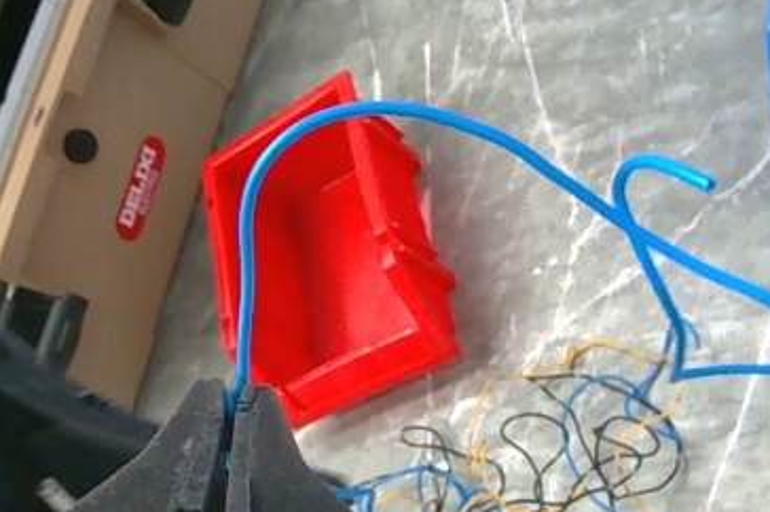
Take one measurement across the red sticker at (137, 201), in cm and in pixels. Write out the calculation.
Physical size ≈ 7.7 cm
Endpoints: (125, 239), (157, 139)
Size in the image = √((157 - 125)² + (239 - 139)²) = 105 px
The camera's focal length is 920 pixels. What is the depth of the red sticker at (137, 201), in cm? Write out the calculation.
Depth = focal length × physical size / size in the image = 920 × 7.7 / 105 = 67.5 cm
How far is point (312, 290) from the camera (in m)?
0.615
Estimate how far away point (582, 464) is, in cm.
46.7
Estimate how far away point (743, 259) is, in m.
0.448
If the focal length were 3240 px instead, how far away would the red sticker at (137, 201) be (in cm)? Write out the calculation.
Depth = focal length × physical size / size in the image = 3240 × 7.7 / 105 = 237.6 cm
